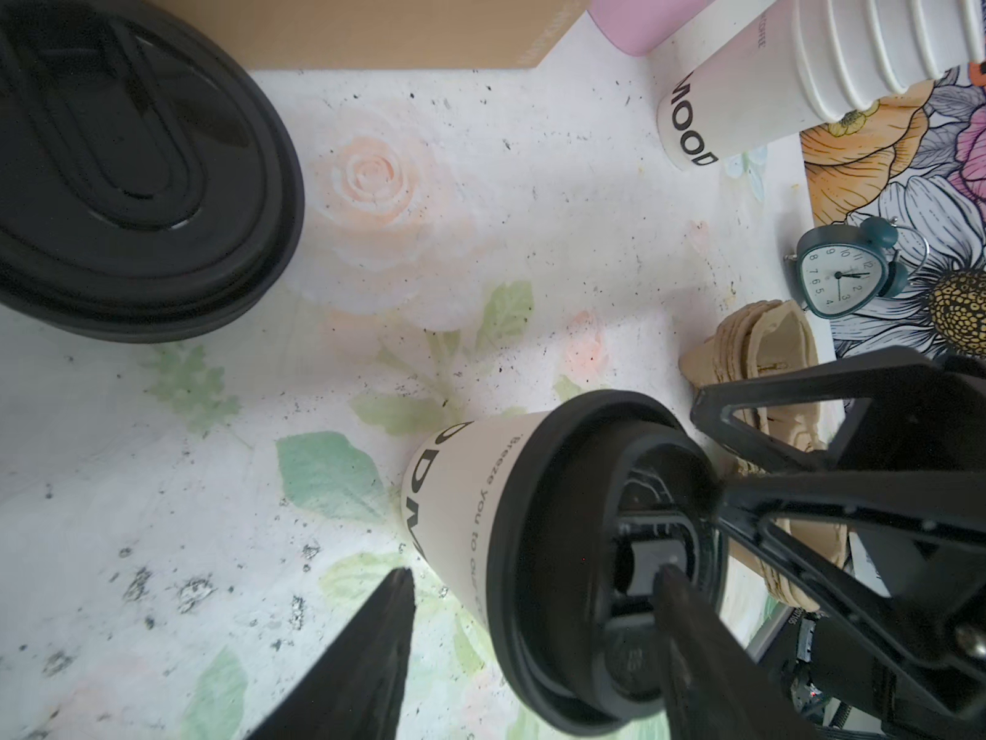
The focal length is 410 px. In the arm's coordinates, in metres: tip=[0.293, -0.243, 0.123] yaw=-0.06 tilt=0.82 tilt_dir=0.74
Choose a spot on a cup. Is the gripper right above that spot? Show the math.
Cup: pixel (553, 504)
Going straight down, the gripper lands at: (506, 573)
Offset right in the image ≈ 0.011 m
Offset up in the image ≈ 0.016 m
Image right, in the arm's axes = (cos(yaw), sin(yaw)) = (cos(-0.06), sin(-0.06)) = (0.998, -0.060)
Image up, in the arm's axes = (-sin(yaw), cos(yaw)) = (0.060, 0.998)
Move = offset right × image right + offset up × image up = 0.011 × (0.998, -0.060) + 0.016 × (0.060, 0.998) = (0.012, 0.015) m
Goal = tip + move = (0.293, -0.243) + (0.012, 0.015) = (0.305, -0.228) m
Length of the move = √(0.012² + 0.015²) = 0.019 m
Lined up (within 0.02 m)? 0.019 < 0.02, so yes
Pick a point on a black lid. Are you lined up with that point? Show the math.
Black lid: pixel (134, 191)
Going straight down, the gripper lands at: (506, 573)
Offset right in the image ≈ -0.081 m
Offset up in the image ≈ 0.091 m
Image right, in the arm's axes = (cos(yaw), sin(yaw)) = (cos(-0.06), sin(-0.06)) = (0.998, -0.060)
Image up, in the arm's axes = (-sin(yaw), cos(yaw)) = (0.060, 0.998)
Move = offset right × image right + offset up × image up = -0.081 × (0.998, -0.060) + 0.091 × (0.060, 0.998) = (-0.075, 0.096) m
Goal = tip + move = (0.293, -0.243) + (-0.075, 0.096) = (0.218, -0.147) m
Length of the move = √((-0.075)² + 0.096²) = 0.122 m
Lined up (within 0.02 m)? 0.122 ≥ 0.02, so no
